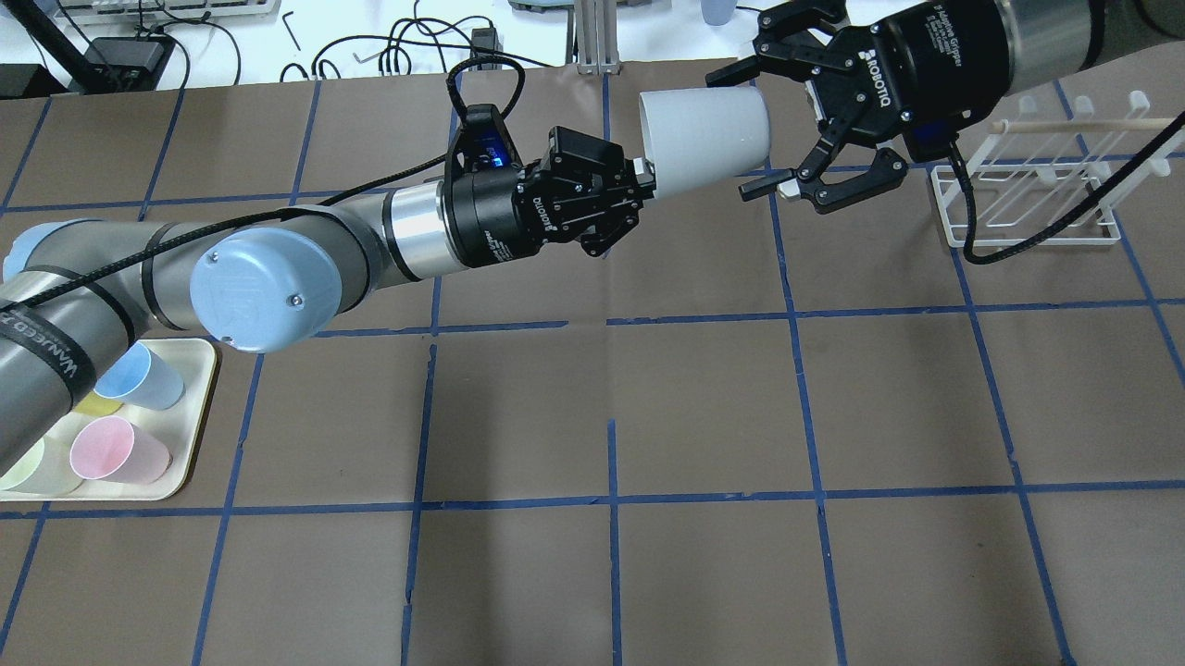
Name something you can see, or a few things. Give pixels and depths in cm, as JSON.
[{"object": "cream plastic tray", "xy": [180, 426], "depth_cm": 85.1}, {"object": "blue plastic cup", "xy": [144, 380], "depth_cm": 80.6}, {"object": "pink plastic cup", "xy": [106, 447], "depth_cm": 80.5}, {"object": "cream plastic cup", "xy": [50, 471], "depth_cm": 77.8}, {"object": "yellow plastic cup", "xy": [92, 402], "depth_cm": 82.9}, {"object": "aluminium frame post", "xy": [596, 20], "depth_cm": 97.3}]
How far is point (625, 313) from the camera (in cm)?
89.1
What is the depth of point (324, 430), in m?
0.837
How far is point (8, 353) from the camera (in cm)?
35.1
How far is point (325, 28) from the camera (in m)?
1.264
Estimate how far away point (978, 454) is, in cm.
78.8
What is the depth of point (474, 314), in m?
0.902
